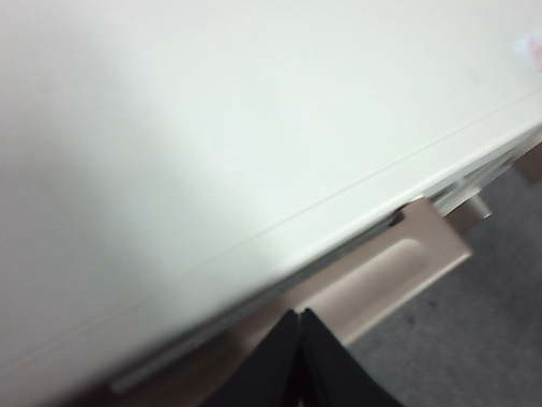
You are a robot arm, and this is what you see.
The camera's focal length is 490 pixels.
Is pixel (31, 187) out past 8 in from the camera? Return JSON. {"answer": false}
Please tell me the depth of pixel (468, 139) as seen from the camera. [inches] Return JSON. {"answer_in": 6.4}
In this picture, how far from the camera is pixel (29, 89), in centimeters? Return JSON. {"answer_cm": 13.6}
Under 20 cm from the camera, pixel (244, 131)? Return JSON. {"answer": true}
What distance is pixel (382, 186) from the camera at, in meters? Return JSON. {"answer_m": 0.146}
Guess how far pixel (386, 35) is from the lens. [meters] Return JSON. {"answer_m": 0.173}
